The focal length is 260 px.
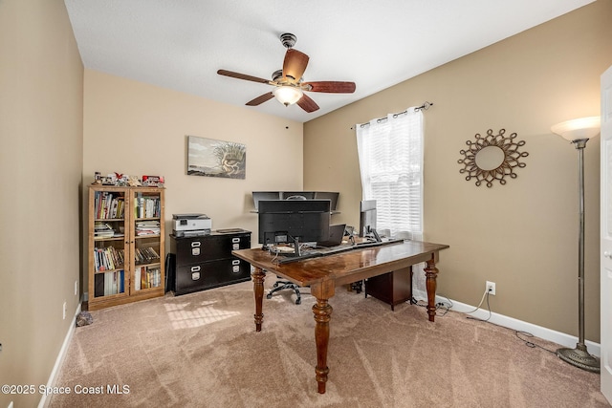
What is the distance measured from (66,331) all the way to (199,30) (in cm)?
283

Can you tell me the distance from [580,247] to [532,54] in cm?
172

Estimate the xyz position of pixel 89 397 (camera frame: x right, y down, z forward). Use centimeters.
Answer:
(-132, 119, 157)

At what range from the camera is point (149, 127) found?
3.46 meters

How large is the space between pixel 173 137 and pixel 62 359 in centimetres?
272

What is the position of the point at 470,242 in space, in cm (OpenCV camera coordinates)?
(174, 40, 271)

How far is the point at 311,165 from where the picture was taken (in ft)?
15.8

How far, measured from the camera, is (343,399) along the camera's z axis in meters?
1.54

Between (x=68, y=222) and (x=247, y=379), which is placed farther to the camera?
(x=68, y=222)

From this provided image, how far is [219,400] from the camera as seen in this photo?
5.04 ft

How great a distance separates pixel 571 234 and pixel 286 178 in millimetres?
3786

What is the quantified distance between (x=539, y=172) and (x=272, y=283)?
130 inches

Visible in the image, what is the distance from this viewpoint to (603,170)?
163 cm

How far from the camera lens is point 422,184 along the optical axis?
121 inches

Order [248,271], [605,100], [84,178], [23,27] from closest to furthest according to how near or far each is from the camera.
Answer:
[23,27], [605,100], [84,178], [248,271]

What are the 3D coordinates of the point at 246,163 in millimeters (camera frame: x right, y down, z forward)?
(-1001, -673, 4301)

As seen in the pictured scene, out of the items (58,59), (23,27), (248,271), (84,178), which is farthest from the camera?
(248,271)

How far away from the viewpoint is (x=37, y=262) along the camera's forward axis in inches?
58.0

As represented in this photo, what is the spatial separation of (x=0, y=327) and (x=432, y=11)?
127 inches

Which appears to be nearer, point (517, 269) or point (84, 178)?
point (517, 269)

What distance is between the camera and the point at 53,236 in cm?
180

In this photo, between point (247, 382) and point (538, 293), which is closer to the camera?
point (247, 382)

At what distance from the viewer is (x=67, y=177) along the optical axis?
223 cm
